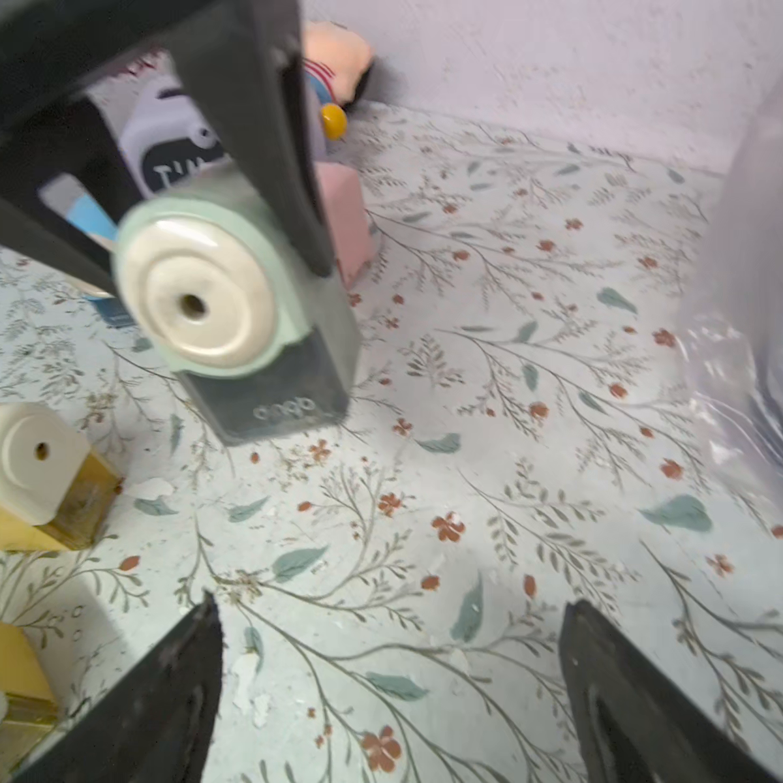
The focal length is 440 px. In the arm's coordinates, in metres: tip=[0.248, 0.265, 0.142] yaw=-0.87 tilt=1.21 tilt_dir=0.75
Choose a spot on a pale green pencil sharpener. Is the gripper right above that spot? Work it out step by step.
Pale green pencil sharpener: pixel (235, 307)
Going straight down, the gripper lands at: (435, 725)
Gap right in the picture ≈ -0.046 m
Gap up in the picture ≈ 0.076 m
Picture right, in the arm's axes = (cos(yaw), sin(yaw)) = (cos(-0.87), sin(-0.87)) = (0.645, -0.764)
Picture up, in the arm's axes = (-sin(yaw), cos(yaw)) = (0.764, 0.645)
Move = gap right × picture right + gap up × picture up = -0.046 × (0.645, -0.764) + 0.076 × (0.764, 0.645) = (0.028, 0.084) m
Goal = tip + move = (0.248, 0.265) + (0.028, 0.084) = (0.276, 0.349) m
Length of the move = √(0.028² + 0.084²) = 0.089 m
Lined up (within 0.02 m)? 0.089 ≥ 0.02, so no
